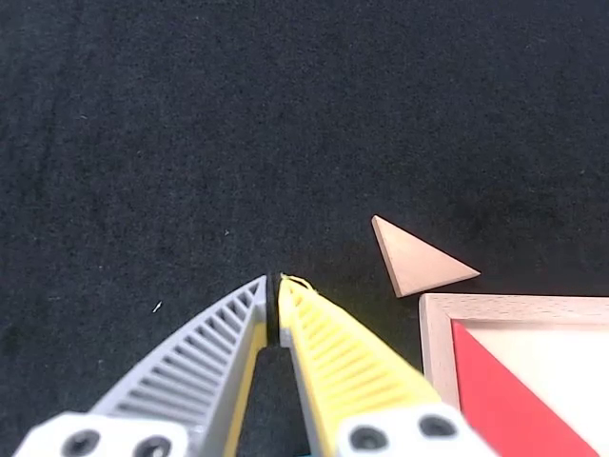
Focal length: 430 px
At which pixel can you see the plain wooden triangle, and how far away, in metres? (414, 258), 0.173 meters
